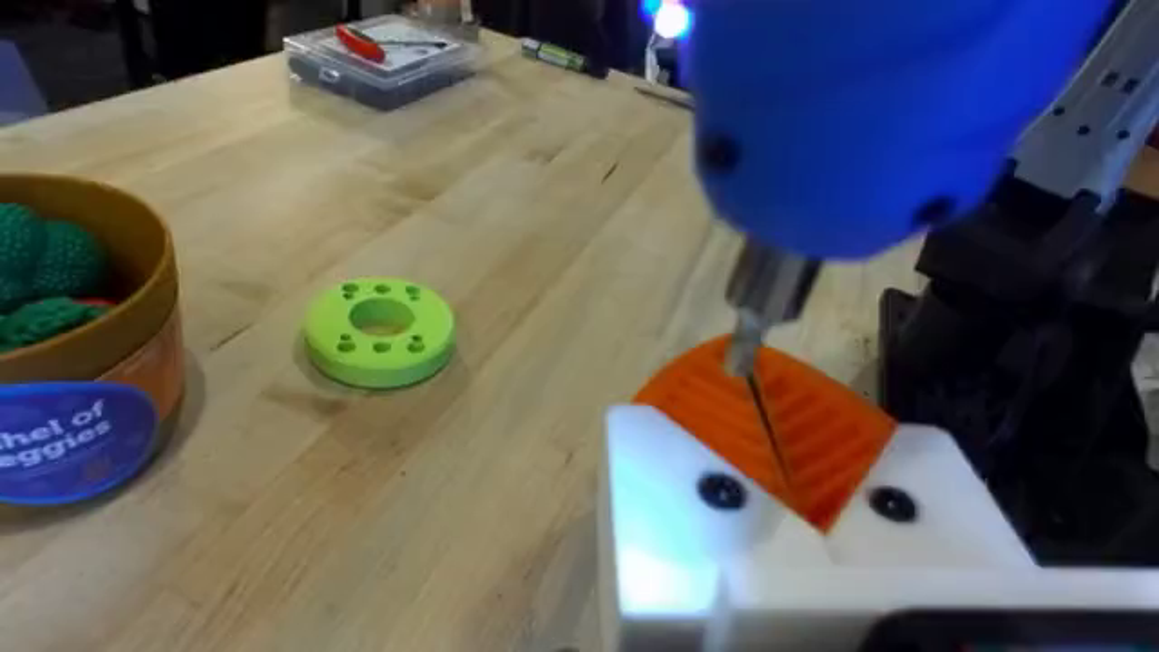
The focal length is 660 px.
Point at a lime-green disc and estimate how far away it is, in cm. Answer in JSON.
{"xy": [381, 319], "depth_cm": 41.2}
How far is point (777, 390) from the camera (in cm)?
14.6
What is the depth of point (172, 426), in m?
0.33
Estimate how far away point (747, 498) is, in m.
0.11
